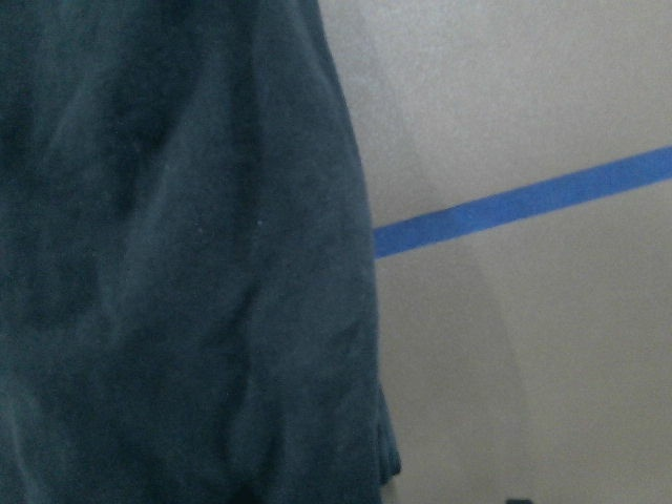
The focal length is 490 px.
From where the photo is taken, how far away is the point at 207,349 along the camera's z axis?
0.140 meters

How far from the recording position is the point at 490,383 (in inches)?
6.13

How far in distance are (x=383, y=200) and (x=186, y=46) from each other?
78 mm

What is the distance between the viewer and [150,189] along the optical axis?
14.6cm

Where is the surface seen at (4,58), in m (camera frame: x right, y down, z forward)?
(-0.110, -0.063, 0.159)

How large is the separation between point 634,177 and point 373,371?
10.4cm

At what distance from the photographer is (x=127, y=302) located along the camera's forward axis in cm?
14.1

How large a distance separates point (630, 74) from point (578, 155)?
1.22 inches

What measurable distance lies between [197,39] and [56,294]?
0.089 m

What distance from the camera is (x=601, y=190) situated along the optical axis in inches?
6.10

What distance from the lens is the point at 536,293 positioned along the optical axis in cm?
15.6

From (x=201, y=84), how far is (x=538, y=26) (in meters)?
0.110

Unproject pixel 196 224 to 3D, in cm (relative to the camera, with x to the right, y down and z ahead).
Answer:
(-4.0, -0.8, 14.0)

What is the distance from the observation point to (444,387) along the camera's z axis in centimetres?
15.7

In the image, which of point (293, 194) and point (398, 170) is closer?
point (293, 194)

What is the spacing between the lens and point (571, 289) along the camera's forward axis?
0.508ft

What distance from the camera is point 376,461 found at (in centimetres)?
13.3

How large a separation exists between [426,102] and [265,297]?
83mm

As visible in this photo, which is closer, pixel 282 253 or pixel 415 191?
pixel 282 253

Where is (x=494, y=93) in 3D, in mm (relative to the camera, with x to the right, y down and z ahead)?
(51, -51, 159)
